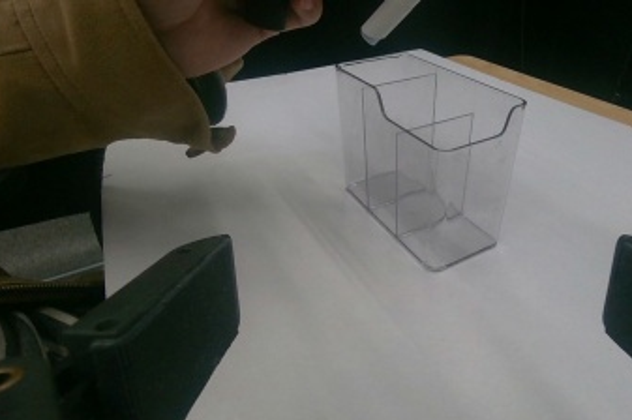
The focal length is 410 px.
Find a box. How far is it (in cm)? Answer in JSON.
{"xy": [417, 192], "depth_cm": 24.0}
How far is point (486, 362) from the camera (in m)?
0.208
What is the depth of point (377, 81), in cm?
30.4
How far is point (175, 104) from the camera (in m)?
0.252
